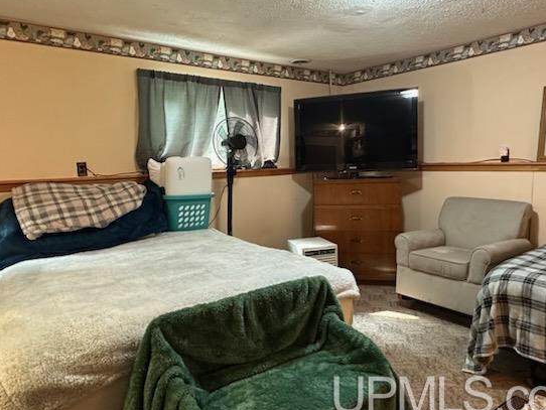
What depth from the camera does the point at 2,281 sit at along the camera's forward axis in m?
1.80

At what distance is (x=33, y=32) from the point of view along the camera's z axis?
8.81ft

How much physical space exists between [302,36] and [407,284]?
6.87 ft

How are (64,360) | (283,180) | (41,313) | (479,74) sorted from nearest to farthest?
(64,360)
(41,313)
(479,74)
(283,180)

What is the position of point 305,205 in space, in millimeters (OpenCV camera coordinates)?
(355, 0, 4157)

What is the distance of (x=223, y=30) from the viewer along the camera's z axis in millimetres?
2806

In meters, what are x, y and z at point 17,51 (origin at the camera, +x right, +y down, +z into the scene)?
(-1.69, -1.02, 2.65)

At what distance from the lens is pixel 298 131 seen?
3794 millimetres

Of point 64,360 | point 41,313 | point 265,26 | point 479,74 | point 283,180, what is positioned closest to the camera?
point 64,360

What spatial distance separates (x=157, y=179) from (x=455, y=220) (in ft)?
8.06

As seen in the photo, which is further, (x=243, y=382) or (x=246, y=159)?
(x=246, y=159)

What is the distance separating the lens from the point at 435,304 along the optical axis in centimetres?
287

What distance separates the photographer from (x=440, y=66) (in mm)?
3526

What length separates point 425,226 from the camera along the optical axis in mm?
3795

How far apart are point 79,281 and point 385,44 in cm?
287

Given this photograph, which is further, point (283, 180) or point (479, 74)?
point (283, 180)

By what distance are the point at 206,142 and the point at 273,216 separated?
1.01 metres

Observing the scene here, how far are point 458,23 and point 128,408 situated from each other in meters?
3.03

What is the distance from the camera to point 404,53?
140 inches

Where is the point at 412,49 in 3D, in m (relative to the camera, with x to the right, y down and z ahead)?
(1.25, -1.38, 3.40)

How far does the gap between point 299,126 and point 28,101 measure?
7.24 ft

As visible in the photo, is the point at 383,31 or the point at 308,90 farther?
the point at 308,90

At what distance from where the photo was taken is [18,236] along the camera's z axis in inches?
86.6
